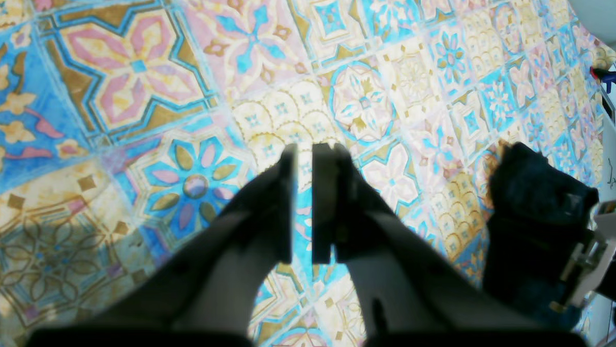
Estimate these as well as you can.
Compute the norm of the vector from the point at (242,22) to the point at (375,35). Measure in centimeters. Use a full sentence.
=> The point at (242,22) and the point at (375,35) are 15.3cm apart.
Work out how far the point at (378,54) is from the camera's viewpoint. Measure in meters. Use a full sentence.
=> The point at (378,54) sits 0.312m from the camera.
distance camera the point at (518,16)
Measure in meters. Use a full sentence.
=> Measured from the camera, the point at (518,16) is 0.503m away.
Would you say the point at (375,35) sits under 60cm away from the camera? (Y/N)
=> Y
